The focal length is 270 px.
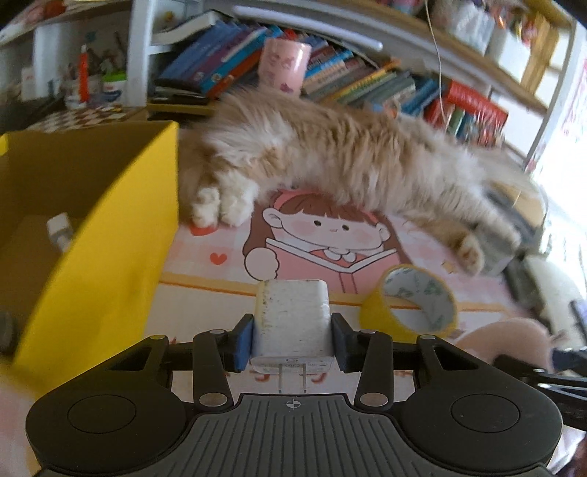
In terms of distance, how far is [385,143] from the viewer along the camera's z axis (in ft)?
1.136

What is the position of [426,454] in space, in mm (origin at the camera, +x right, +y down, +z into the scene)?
(26, 41, 39)

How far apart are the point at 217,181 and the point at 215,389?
0.858 feet

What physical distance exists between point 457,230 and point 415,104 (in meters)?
0.337

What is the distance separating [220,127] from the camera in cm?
31.5

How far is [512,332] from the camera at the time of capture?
0.160 m

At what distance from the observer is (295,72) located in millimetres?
411

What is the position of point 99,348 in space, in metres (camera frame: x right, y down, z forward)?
(-0.097, 0.048, 0.104)

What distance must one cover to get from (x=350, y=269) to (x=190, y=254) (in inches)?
6.40

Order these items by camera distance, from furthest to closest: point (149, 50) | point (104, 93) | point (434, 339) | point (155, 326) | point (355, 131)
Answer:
point (104, 93)
point (149, 50)
point (355, 131)
point (155, 326)
point (434, 339)

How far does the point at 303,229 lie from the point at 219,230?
9.5 cm

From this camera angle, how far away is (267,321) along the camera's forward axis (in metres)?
0.127

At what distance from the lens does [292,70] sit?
0.408 m

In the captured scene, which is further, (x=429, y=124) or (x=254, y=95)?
(x=429, y=124)

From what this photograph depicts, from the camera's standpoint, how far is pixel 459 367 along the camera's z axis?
0.237 feet

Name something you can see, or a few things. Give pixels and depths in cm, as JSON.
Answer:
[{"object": "white charger plug", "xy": [292, 316], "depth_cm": 12.9}, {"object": "yellow cardboard box", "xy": [110, 239], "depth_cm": 11.7}]

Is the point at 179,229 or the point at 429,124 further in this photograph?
the point at 429,124

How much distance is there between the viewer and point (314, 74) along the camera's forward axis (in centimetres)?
47.9
